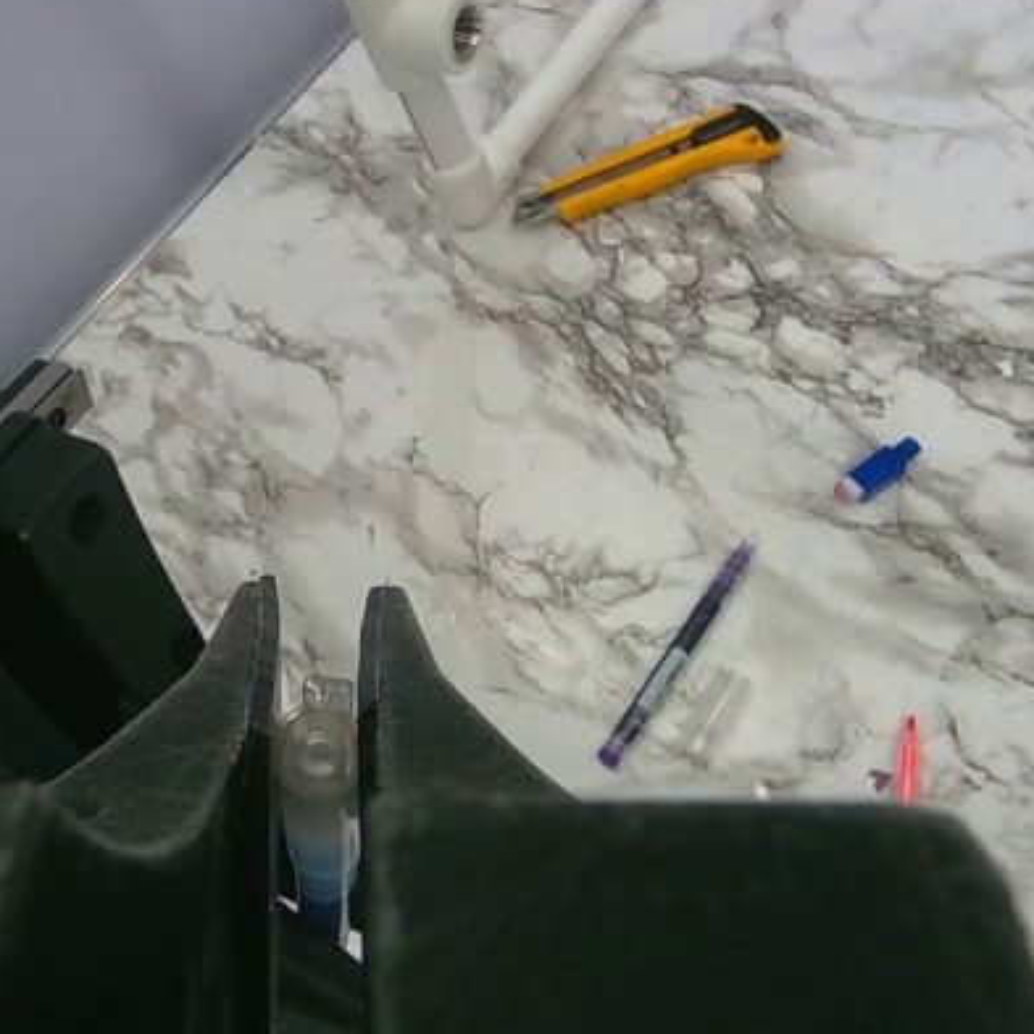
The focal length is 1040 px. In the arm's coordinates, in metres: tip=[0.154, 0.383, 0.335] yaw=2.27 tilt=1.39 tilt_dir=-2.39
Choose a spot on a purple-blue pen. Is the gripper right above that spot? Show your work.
Purple-blue pen: pixel (690, 635)
Where the gripper would land: (631, 895)
Offset right in the picture ≈ 0.039 m
Offset up in the picture ≈ 0.103 m
Picture right, in the arm's axes = (cos(yaw), sin(yaw)) = (cos(2.27), sin(2.27)) = (-0.644, 0.765)
Picture up, in the arm's axes = (-sin(yaw), cos(yaw)) = (-0.765, -0.644)
Move = offset right × picture right + offset up × picture up = 0.039 × (-0.644, 0.765) + 0.103 × (-0.765, -0.644) = (-0.104, -0.036) m
New position = tip + move = (0.154, 0.383) + (-0.104, -0.036) = (0.050, 0.347) m
Distance to move = √((-0.104)² + (-0.036)²) = 0.110 m
Lined up (within 0.02 m)? 0.110 ≥ 0.02, so no
